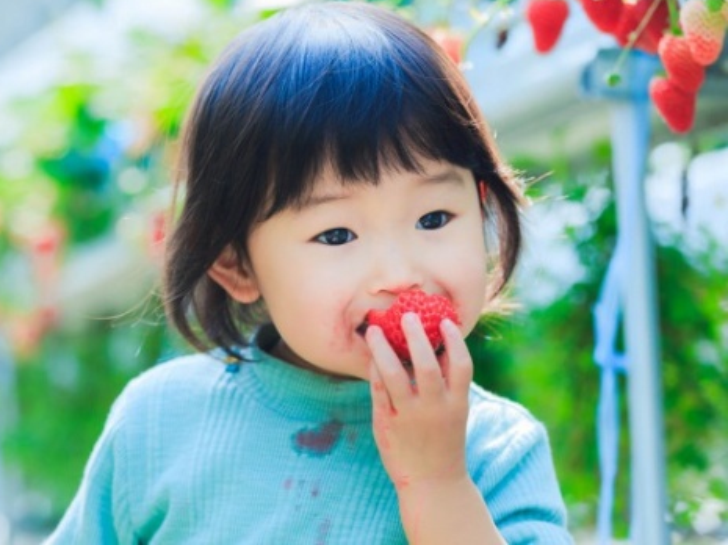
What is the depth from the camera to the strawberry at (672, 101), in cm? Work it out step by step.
Opposite edges: (652, 78), (689, 131)
Real size across the view: about 3.1 cm
Apparent size = sqrt((689 - 652)^2 + (131 - 78)^2) = 65 px
Focal length: about 2110 px
Distance = focal length * real size / apparent size = 2110 * 3.1 / 65 = 100.6 cm
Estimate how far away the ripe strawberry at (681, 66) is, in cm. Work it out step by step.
Opposite edges: (662, 37), (699, 90)
Real size across the view: about 3.1 cm
Apparent size = sqrt((699 - 662)^2 + (90 - 37)^2) = 65 px
Distance = focal length * real size / apparent size = 2110 * 3.1 / 65 = 100.6 cm
